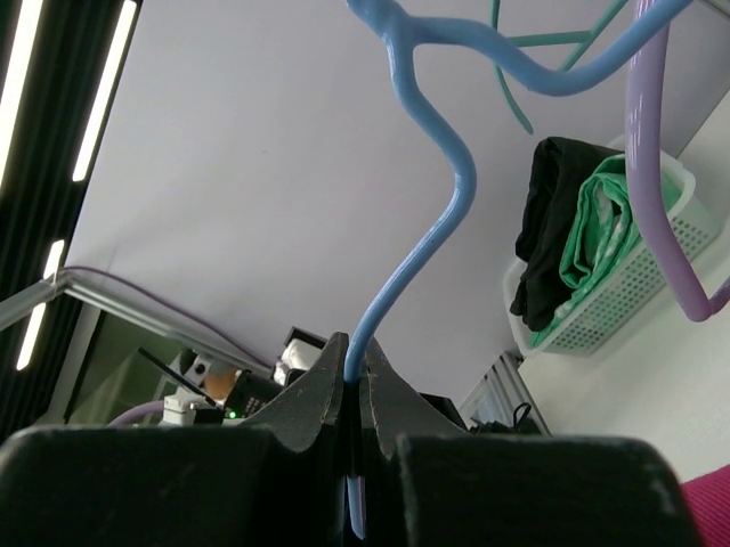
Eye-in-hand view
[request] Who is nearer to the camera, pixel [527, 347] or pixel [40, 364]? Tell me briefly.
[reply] Comparing how far pixel [527, 347] and pixel [40, 364] are from the camera, the nearer is pixel [527, 347].
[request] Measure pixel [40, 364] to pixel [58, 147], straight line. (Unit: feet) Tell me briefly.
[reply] Straight-line distance, pixel [40, 364] to pixel [58, 147]: 6.9 ft.
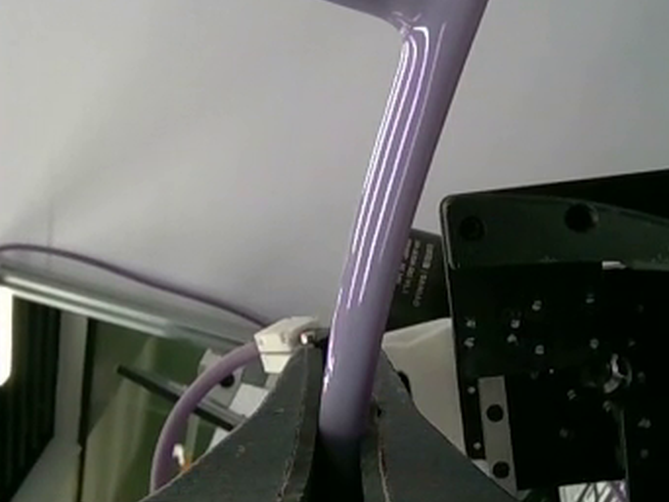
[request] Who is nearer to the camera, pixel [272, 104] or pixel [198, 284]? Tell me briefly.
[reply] Comparing how far pixel [272, 104] and pixel [198, 284] are from the camera, the nearer is pixel [272, 104].
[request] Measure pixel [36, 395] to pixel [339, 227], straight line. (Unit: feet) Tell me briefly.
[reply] Straight-line distance, pixel [36, 395] to pixel [339, 227]: 13.4 ft.
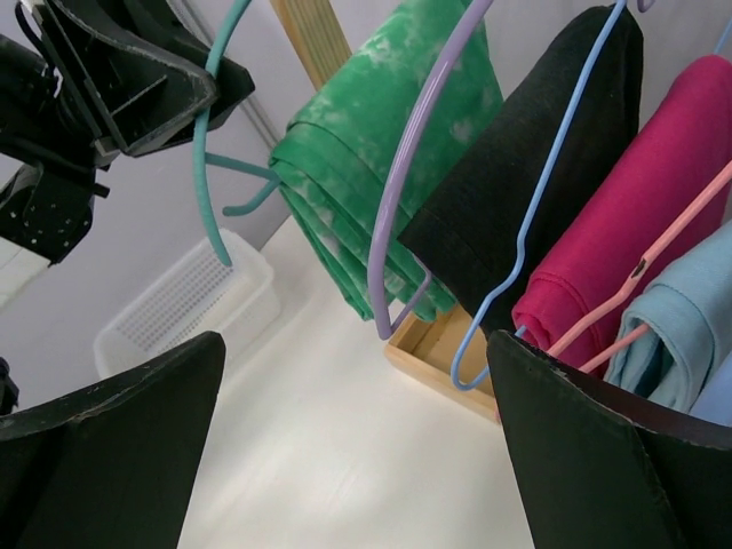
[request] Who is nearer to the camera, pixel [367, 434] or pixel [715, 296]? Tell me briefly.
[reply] Comparing how far pixel [367, 434] and pixel [715, 296] are from the camera, the nearer is pixel [715, 296].
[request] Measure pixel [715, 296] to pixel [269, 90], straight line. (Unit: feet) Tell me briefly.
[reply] Straight-line distance, pixel [715, 296] to pixel [269, 90]: 2.9 ft.
